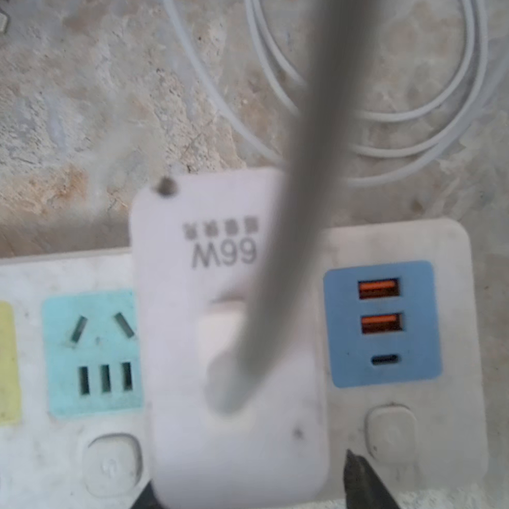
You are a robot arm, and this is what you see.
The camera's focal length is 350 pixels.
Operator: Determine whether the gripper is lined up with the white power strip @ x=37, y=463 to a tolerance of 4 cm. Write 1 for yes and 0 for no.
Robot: 0
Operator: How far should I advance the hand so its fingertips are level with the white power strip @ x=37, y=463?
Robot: 8 mm
